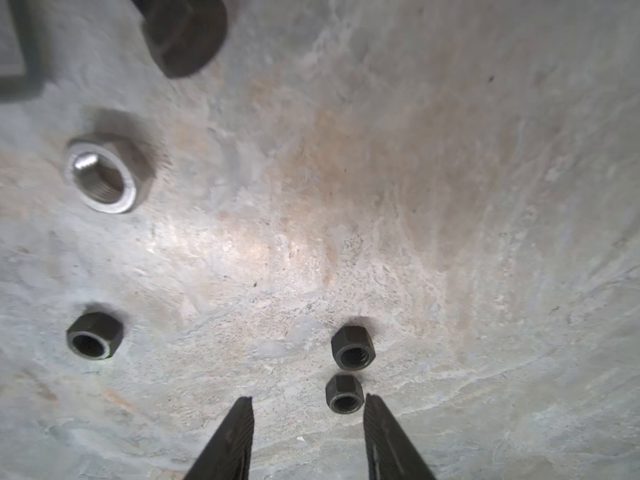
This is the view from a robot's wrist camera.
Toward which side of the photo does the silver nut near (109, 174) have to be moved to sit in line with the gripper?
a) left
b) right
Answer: b)
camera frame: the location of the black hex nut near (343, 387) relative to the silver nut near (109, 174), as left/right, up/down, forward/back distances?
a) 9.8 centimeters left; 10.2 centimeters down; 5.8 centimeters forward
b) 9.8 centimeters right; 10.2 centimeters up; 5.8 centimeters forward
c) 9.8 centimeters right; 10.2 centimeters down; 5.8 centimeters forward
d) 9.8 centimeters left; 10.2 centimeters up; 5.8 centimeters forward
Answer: c)
